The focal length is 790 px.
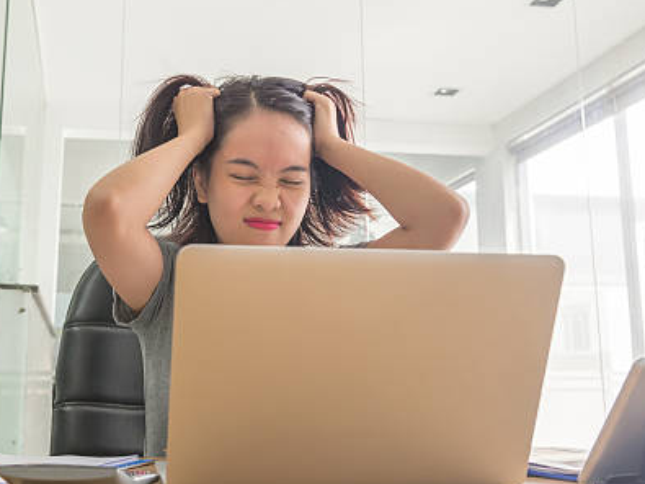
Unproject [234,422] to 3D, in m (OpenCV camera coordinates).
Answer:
(-0.07, 0.13, 0.58)

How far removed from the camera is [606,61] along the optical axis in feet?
11.3

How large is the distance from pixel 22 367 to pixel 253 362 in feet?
7.17

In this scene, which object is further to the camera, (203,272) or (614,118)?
(614,118)

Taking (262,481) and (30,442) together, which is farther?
(30,442)

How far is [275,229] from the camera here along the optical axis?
1269mm

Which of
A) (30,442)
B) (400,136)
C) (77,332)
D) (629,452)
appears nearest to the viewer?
(629,452)

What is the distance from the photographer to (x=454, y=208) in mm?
1351

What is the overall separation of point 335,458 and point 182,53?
101 inches

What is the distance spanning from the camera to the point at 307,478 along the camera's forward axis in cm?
62

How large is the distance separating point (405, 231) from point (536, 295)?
0.78 metres

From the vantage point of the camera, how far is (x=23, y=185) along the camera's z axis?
2.64 m

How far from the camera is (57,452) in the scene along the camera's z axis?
1.41 metres

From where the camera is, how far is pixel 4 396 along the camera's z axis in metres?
2.31

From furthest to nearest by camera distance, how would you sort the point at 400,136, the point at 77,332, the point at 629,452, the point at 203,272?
the point at 400,136, the point at 77,332, the point at 629,452, the point at 203,272

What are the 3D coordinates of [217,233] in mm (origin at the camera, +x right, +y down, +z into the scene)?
(-175, -15, 1310)

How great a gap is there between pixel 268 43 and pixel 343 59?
0.31 m

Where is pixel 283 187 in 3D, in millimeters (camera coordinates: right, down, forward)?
(-64, -89, 1282)

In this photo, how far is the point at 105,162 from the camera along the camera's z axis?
281 centimetres

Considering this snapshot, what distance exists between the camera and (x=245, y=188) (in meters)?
1.27

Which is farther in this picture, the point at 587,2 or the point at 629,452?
the point at 587,2

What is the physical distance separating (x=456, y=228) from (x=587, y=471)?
68 cm

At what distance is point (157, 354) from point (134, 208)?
0.29 metres
